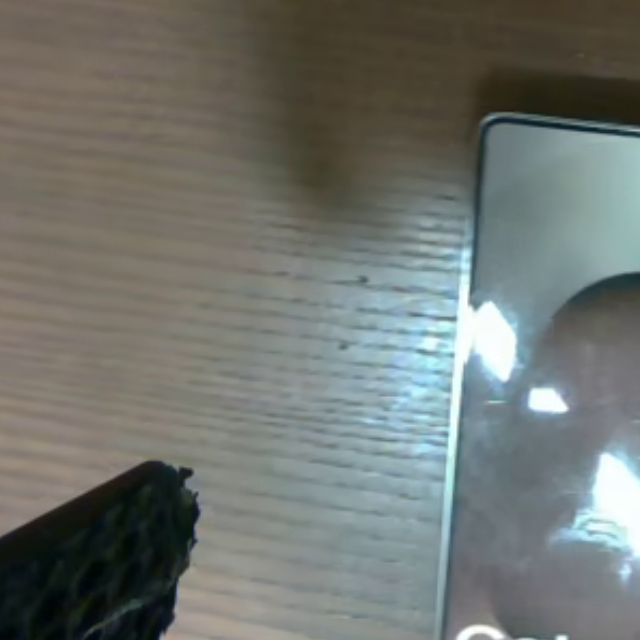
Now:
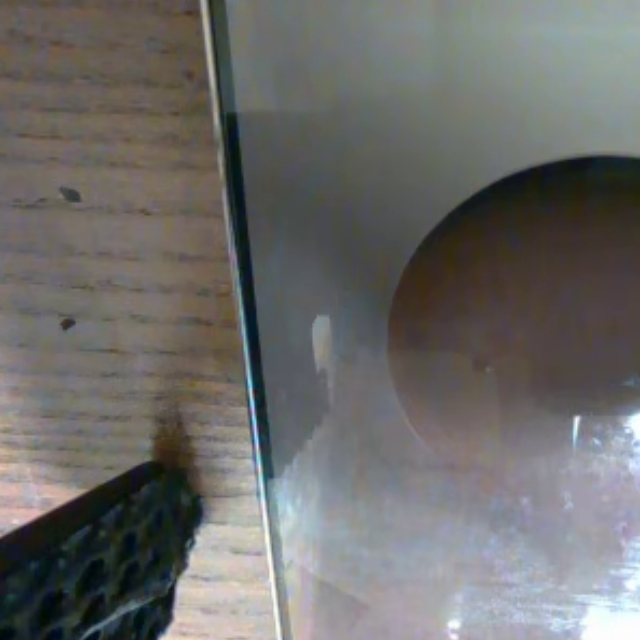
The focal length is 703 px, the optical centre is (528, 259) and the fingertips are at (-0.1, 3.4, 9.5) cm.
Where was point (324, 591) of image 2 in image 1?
[475, 517]
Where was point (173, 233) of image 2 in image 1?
[415, 301]
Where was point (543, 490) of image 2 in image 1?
[610, 449]
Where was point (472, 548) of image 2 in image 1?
[568, 486]
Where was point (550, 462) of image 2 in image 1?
[616, 432]
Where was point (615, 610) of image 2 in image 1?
out of view
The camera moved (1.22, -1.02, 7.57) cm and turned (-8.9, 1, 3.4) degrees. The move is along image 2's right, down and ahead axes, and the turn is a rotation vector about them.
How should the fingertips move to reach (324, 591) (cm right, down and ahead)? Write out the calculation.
Same point in image 1: (475, 517)
Lens distortion: small
Without the rotation = (475, 517) rotated by (8.9, -1, -3.4) degrees = (477, 402)
Disparity in y = 402 − 591 = -189 px
Pixels from centre = 402 − 259 = 143 px
Depth = (focal length × move down − pixels from centre × move ahead) / disparity = (703 × (-1.02) − 143 × 7.57) / (-189) = (-717.06 − 1082.51) / (-189) = -1799.57 / (-189) = 9.5 cm
Right of the camera = (x − centre x) × depth / focal length = (324 − 528) × 9.5 / 703 = -2.8 cm
Down from the camera = (y − centre y) × depth / focal length = (591 − 259) × 9.5 / 703 = 4.5 cm
Offset = (right, down, depth) − fingertips = (-2.8, 4.5, 9.5) − (-0.1, 3.4, 9.5) = (-2.7, 1.1, 0.0) cm
Between the fingers? maybe
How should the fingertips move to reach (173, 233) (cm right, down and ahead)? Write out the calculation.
Same point in image 1: (415, 301)
Lens distortion: small
Without the rotation = (415, 301) rotated by (8.9, -1, -3.4) degrees = (402, 199)
Disparity in x = 402 − 173 = 229 px
Pixels from centre = 402 − 528 = -126 px
Depth = (focal length × move right − pixels from centre × move ahead) / disparity = (703 × 1.22 − (-126) × 7.57) / 229 = (857.66 − (-953.82)) / 229 = 1811.48 / 229 = 7.9 cm
Right of the camera = (x − centre x) × depth / focal length = (173 − 528) × 7.9 / 703 = -4.0 cm
Down from the camera = (y − centre y) × depth / focal length = (233 − 259) × 7.9 / 703 = -0.3 cm
Offset = (right, down, depth) − fingertips = (-4.0, -0.3, 7.9) − (-0.1, 3.4, 9.5) = (-3.9, -3.7, -1.6) cm
Between the fingers? no
